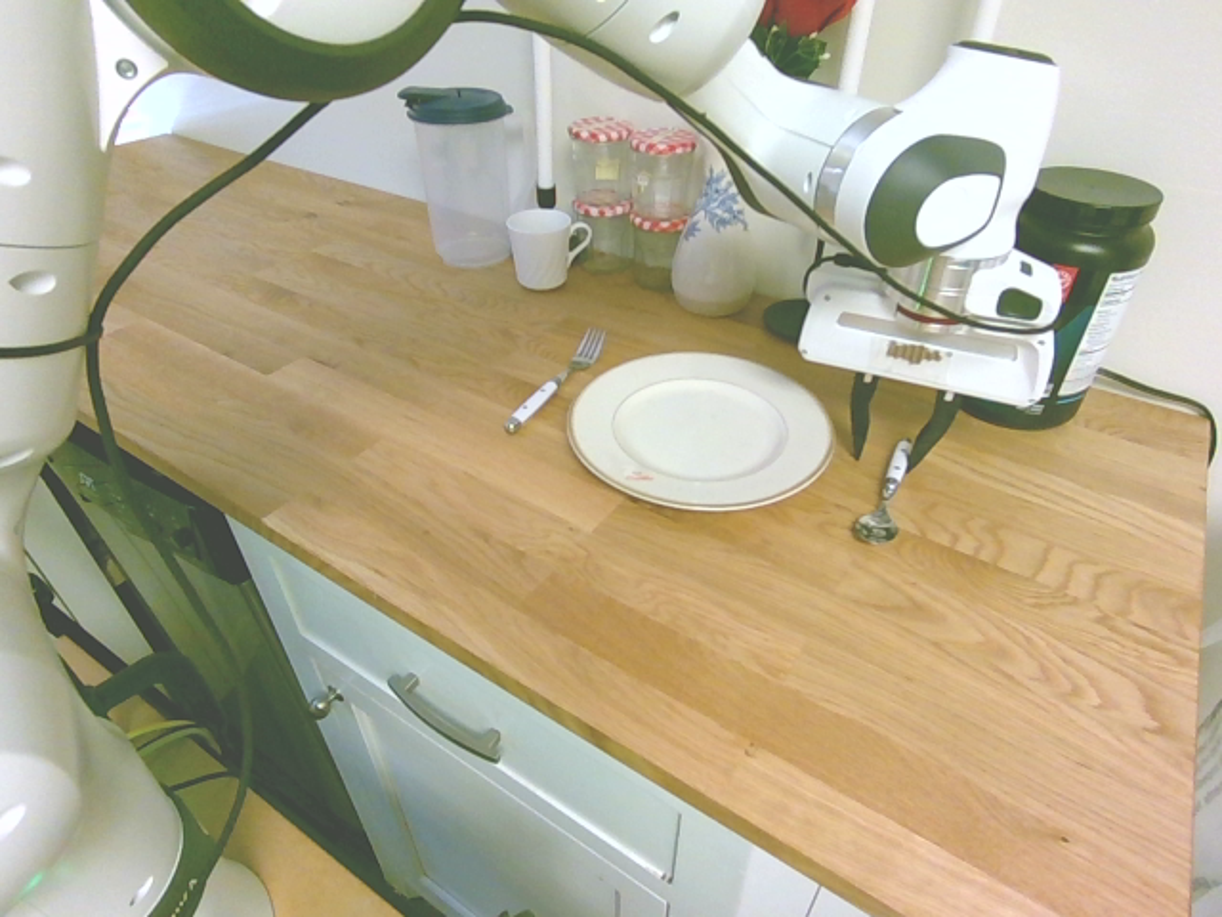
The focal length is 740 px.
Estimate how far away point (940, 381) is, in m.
0.614
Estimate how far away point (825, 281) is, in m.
0.615
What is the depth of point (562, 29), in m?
0.319
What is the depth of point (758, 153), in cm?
52.1
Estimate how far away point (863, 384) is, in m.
0.654
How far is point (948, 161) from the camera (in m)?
0.441
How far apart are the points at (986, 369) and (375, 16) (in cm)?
53.5
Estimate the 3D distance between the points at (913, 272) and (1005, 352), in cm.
10.3
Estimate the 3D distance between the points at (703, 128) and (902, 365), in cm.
26.2
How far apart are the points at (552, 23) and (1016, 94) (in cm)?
31.4
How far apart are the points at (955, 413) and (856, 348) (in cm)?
10.1
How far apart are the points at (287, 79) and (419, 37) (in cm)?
3.9
